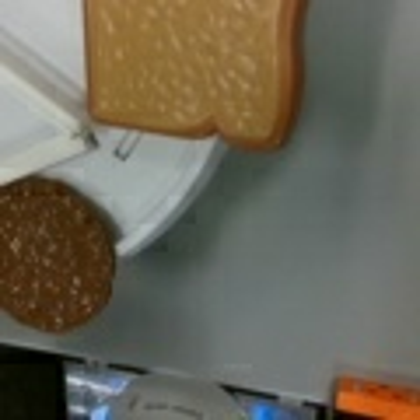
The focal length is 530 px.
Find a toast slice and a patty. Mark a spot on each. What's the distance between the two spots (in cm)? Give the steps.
Toast slice: at (194, 64), depth ≈ 18.3 cm
Patty: at (54, 253), depth ≈ 24.1 cm
Offset in the image plane ≈ 9.5 cm
Depth offset = 24.1 − 18.3 = 5.8 cm
Straight-line distance = √(offset in the image plane² + depth offset²) = √(9.5² + 5.8²) = 11.1 cm
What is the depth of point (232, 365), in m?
0.360
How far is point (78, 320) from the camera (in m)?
0.244
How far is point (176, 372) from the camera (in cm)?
37.2
